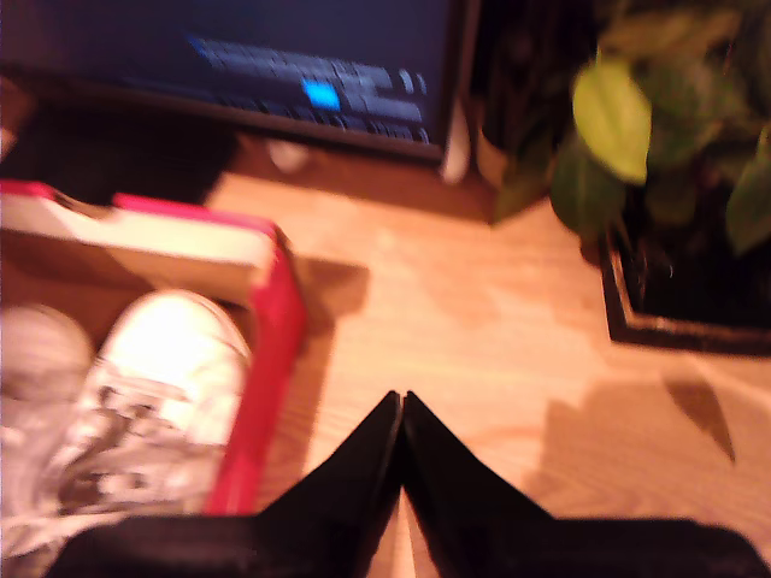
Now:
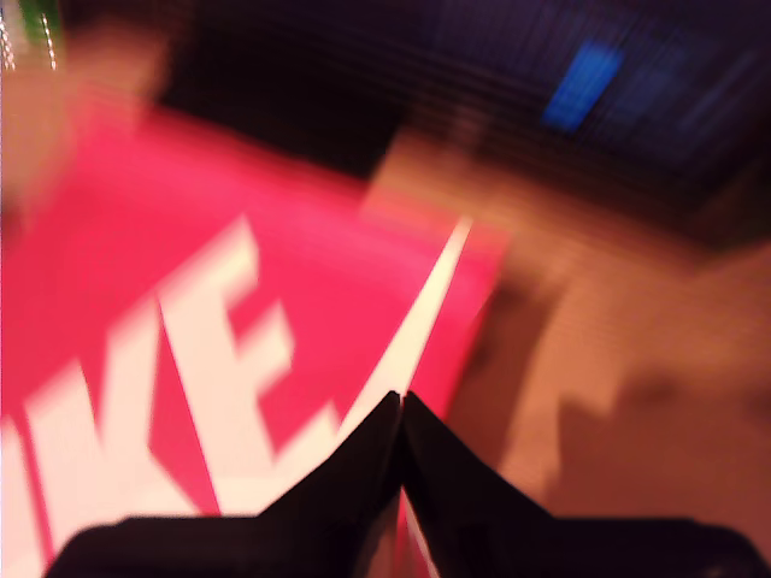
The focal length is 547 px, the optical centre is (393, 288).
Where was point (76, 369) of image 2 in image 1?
out of view
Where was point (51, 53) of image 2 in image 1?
out of view
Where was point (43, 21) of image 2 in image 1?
out of view
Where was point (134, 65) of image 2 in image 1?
out of view
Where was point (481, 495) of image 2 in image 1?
on the gripper
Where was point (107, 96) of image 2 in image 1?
out of view
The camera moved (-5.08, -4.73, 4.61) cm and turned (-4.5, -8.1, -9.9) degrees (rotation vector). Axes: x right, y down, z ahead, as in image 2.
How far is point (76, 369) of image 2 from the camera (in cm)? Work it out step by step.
Same point in image 1: out of view, so can't triangulate
Depth: about 23.2 cm
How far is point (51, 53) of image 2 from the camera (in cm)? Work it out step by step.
Same point in image 1: out of view, so can't triangulate
Depth: about 44.8 cm
